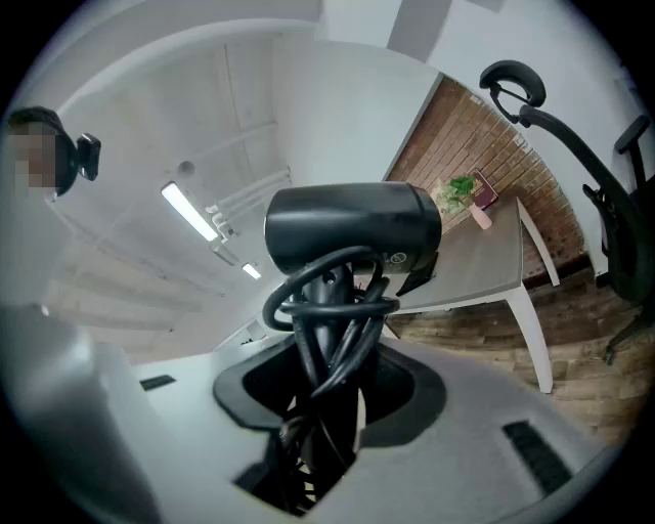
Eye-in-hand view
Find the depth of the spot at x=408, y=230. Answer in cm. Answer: 10
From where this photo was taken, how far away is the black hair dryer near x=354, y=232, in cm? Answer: 10
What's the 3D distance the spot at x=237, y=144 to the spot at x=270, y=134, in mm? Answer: 476
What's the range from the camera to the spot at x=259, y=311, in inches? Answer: 199
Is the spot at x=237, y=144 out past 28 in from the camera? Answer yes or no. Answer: Yes.
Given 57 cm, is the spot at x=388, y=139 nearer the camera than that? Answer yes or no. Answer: No.
